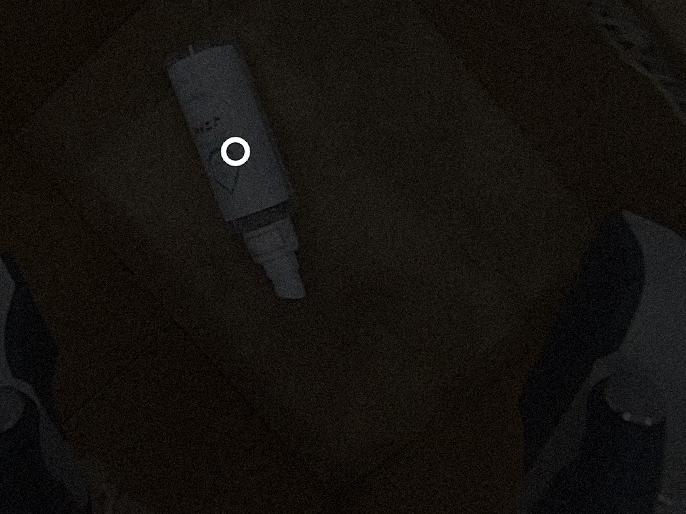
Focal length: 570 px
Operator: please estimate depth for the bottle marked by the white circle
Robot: 27.5 centimetres
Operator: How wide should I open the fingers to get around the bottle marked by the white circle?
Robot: 3.7 centimetres
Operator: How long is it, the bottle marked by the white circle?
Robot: 13.6 centimetres
